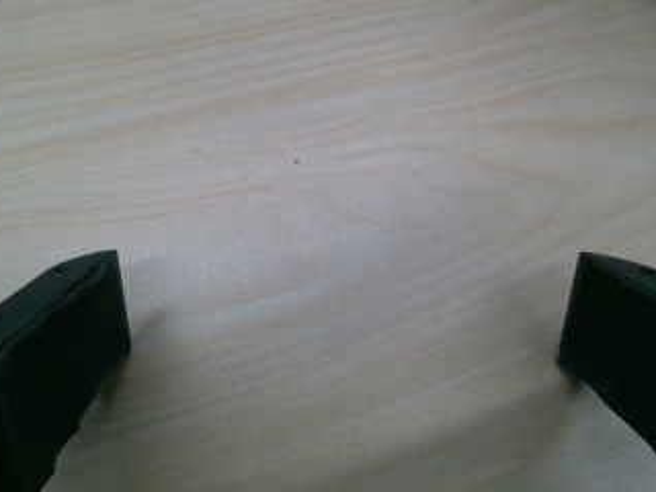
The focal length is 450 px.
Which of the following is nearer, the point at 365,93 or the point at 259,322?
the point at 259,322

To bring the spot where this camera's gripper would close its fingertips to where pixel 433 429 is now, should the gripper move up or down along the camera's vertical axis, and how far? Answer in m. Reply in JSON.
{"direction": "down", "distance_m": 0.029}

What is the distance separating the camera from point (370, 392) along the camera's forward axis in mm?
93

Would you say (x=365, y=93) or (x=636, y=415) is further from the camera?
(x=365, y=93)

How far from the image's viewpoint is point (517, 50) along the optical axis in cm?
13.8

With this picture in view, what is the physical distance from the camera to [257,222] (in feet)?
0.357

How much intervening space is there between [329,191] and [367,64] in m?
0.047

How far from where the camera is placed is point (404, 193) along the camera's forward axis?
0.114 meters

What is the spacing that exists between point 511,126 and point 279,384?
0.304 ft

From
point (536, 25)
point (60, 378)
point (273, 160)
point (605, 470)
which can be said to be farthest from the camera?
point (536, 25)

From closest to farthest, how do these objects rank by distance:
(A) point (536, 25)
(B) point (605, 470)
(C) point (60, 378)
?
1. (C) point (60, 378)
2. (B) point (605, 470)
3. (A) point (536, 25)

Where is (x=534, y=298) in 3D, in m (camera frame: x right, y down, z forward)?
(0.047, 0.012, 0.103)

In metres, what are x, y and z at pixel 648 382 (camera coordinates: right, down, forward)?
(0.048, 0.021, 0.069)

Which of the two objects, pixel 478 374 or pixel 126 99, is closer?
pixel 478 374

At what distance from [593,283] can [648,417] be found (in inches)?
0.85

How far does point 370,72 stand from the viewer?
13.2 centimetres

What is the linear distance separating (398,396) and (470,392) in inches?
0.59

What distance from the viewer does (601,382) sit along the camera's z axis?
0.258 ft

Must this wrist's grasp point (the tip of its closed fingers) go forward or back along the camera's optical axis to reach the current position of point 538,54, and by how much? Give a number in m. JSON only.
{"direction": "forward", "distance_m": 0.024}

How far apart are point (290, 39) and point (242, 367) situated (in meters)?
0.100

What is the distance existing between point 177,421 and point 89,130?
8.2 centimetres

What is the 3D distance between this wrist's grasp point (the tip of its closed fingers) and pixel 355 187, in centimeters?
2.3

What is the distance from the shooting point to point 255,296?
0.101m

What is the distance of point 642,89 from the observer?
133 millimetres

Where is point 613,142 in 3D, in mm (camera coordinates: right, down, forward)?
(77, -28, 124)

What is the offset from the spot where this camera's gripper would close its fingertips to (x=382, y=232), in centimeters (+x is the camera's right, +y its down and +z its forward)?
(0.9, -1.1, -0.5)

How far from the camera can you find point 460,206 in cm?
11.3
